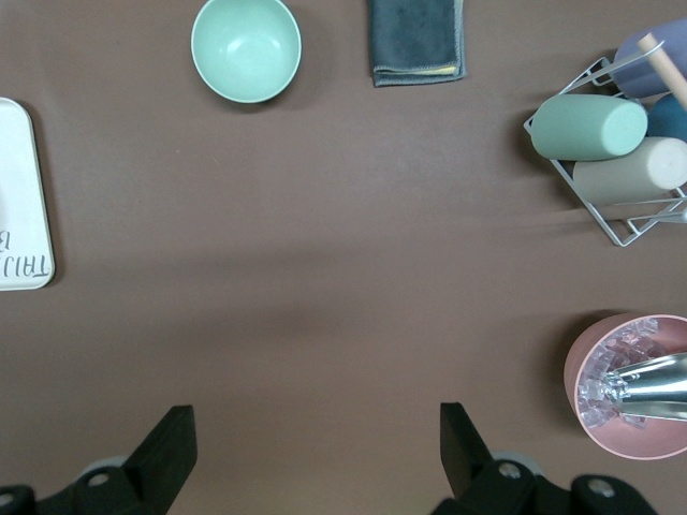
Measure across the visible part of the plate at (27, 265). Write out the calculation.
True span ≈ 24.9 cm
Edges: (27, 113), (27, 289)
Span in pixels = 289 − 113 = 176 px
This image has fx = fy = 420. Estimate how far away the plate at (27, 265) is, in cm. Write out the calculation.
Distance from the camera = focal length × true span ÷ span in pixels = 420 × 24.9 ÷ 176 = 59.4 cm
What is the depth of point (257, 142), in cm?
57.3
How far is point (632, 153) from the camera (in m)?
0.438
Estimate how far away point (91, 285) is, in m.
0.606
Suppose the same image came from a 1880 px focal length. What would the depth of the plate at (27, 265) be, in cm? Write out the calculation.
Distance from the camera = focal length × true span ÷ span in pixels = 1880 × 24.9 ÷ 176 = 266.0 cm
